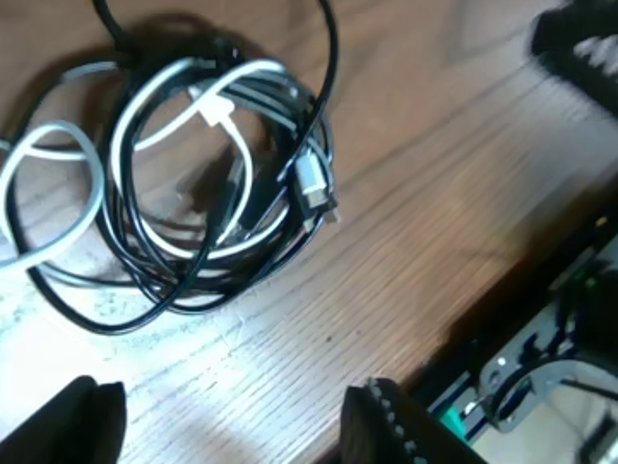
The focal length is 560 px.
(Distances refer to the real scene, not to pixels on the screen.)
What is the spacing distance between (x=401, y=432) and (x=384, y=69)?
0.803 ft

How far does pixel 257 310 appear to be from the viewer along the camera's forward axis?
0.947 feet

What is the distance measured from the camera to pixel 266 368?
302 millimetres

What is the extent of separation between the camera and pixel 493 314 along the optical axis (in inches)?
15.62

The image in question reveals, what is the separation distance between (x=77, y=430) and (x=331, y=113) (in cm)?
22.8

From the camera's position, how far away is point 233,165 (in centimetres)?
25.4

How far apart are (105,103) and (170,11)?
4.7cm

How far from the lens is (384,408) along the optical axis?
0.085 m

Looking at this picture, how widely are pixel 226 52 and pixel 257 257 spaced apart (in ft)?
0.321

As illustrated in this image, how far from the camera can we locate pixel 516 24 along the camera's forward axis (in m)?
0.340

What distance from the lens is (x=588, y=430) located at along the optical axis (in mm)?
2310

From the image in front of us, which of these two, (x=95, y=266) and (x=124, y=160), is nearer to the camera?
(x=124, y=160)

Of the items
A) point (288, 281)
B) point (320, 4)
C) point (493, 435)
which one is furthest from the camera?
point (493, 435)

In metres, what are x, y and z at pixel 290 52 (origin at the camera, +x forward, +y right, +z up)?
(0.260, -0.009, 0.084)

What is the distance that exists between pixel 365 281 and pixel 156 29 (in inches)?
7.06

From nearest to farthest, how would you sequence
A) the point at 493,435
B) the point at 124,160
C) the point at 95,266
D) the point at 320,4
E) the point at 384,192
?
the point at 124,160 → the point at 95,266 → the point at 320,4 → the point at 384,192 → the point at 493,435

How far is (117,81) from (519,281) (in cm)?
30.6

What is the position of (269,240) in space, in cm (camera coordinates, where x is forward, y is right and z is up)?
(27.4, -2.0, -0.4)

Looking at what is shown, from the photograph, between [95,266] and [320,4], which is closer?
[95,266]

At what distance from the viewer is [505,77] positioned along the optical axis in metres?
0.347

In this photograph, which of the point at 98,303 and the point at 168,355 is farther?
the point at 168,355

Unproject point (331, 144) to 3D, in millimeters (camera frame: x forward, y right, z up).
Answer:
(280, 10, 44)

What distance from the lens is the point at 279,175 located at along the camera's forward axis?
256 mm
